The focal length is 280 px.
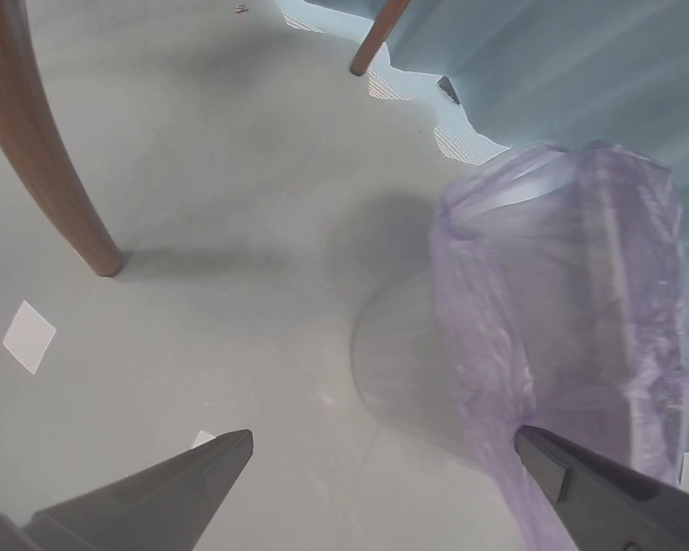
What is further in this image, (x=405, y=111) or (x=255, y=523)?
(x=405, y=111)

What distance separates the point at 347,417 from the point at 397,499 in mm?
118

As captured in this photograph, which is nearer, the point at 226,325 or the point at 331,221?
the point at 226,325

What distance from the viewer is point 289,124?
31.9 cm

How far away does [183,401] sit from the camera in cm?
20.7

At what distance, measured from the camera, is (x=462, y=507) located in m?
0.277

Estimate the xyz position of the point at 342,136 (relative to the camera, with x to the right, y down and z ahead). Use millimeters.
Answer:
(-6, -178, 346)

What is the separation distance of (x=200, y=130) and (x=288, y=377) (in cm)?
27.0

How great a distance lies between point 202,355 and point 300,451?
0.122 meters

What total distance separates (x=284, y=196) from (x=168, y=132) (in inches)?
5.66

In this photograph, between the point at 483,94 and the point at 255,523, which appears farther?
the point at 483,94

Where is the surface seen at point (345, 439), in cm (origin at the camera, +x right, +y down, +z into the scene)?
(-0.2, 15.9, 25.0)

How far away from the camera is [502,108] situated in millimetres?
372

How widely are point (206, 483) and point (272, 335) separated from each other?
18.9 centimetres

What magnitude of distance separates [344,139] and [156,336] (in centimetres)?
30.2

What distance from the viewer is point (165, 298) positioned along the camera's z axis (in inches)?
8.80

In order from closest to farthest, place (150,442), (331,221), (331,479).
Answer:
(150,442) → (331,479) → (331,221)

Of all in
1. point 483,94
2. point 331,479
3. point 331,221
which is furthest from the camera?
point 483,94

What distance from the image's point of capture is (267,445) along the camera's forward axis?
0.728 ft

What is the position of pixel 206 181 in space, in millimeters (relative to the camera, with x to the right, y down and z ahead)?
(-138, -93, 263)

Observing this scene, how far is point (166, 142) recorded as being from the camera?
25.6 centimetres

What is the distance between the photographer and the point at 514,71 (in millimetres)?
332

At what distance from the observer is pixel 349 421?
256 mm
